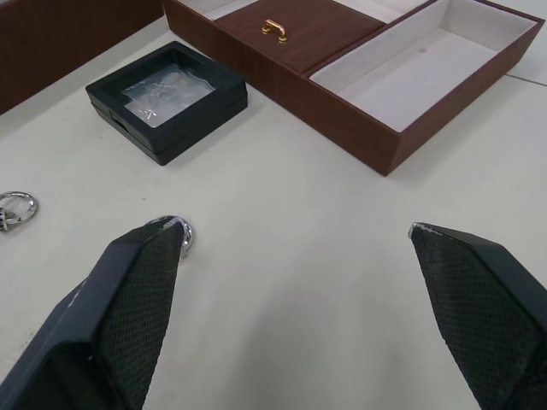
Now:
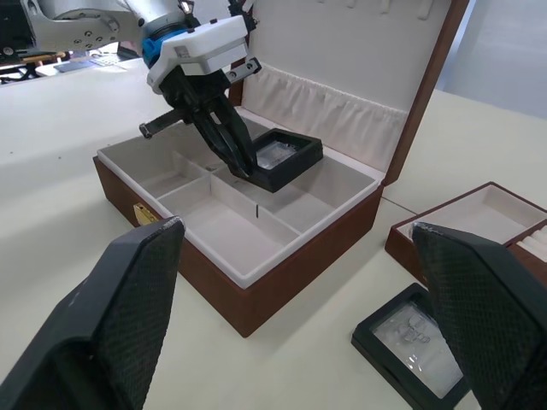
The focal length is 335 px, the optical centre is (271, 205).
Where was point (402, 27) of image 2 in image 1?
out of view
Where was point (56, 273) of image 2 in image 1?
out of view
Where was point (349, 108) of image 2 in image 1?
out of view
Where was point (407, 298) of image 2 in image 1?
[160, 56]
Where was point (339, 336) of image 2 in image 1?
[86, 111]
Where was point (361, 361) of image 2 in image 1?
[104, 127]
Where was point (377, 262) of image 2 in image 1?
[158, 43]
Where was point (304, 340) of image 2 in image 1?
[43, 121]
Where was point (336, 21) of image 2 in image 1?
out of view
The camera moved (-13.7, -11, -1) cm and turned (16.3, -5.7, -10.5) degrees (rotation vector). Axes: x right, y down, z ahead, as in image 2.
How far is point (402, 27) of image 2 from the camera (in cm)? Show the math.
Same point in image 1: out of view, so can't triangulate
Estimated depth ~ 27.1 cm
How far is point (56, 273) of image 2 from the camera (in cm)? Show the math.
Same point in image 1: out of view, so can't triangulate
Estimated depth ~ 27.4 cm
